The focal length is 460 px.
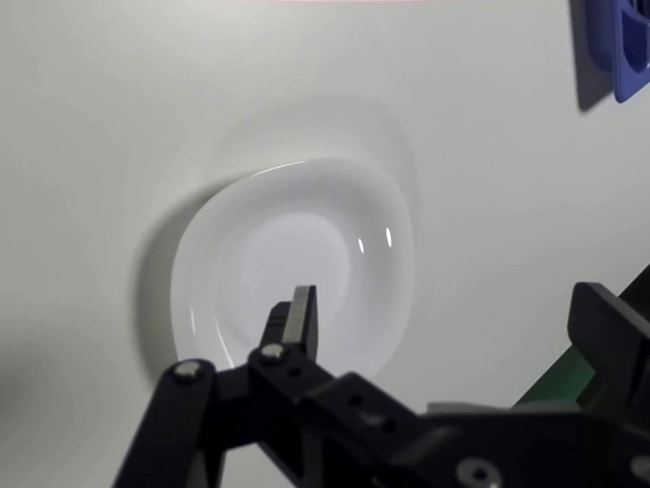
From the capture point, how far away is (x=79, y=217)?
0.295m

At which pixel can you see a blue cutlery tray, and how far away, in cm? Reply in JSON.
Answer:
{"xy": [625, 74], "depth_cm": 51.2}

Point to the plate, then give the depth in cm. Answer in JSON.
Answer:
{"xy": [297, 250], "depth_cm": 38.2}

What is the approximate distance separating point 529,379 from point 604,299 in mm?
577

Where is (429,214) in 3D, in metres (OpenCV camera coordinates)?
(0.105, -0.030, 0.458)

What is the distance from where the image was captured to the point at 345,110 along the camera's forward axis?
377 mm

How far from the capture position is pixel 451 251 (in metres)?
0.489

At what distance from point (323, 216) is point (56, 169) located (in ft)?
0.615

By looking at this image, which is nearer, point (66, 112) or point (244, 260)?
point (66, 112)

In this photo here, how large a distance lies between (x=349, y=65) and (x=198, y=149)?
0.139m

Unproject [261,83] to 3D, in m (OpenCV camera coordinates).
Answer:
(-0.045, -0.115, 0.335)

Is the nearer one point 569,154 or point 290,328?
point 290,328

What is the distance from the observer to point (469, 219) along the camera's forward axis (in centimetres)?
49.3

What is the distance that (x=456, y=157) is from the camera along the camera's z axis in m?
0.459

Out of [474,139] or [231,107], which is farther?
[474,139]

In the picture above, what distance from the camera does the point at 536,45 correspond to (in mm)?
484

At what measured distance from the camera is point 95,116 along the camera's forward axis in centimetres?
28.6

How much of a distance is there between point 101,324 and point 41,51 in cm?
16.8

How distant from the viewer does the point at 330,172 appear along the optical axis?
1.126ft
